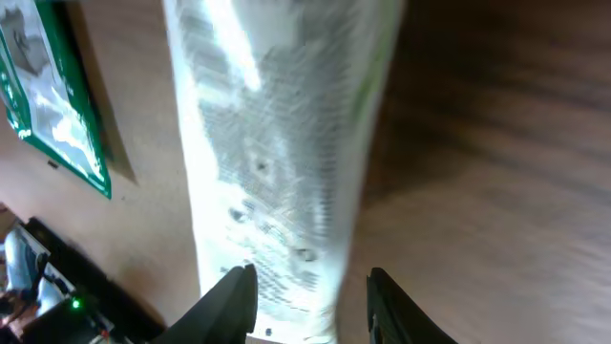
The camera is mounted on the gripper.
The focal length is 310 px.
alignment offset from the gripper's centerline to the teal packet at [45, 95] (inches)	6.3 left and 1.4 up
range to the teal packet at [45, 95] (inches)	7.4
